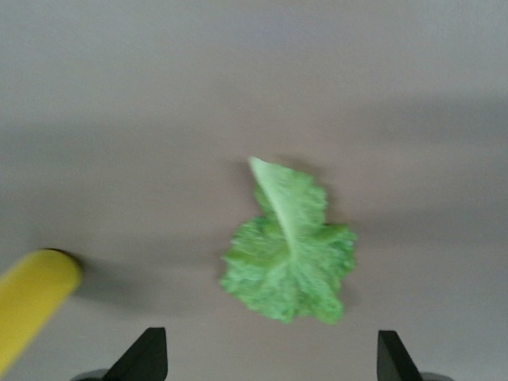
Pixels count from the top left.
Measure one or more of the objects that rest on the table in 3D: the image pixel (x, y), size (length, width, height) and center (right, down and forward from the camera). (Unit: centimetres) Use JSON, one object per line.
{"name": "green lettuce leaf", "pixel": [285, 263], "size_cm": [14.7, 10.9, 4.1], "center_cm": [3.4, 5.3, 29.1]}

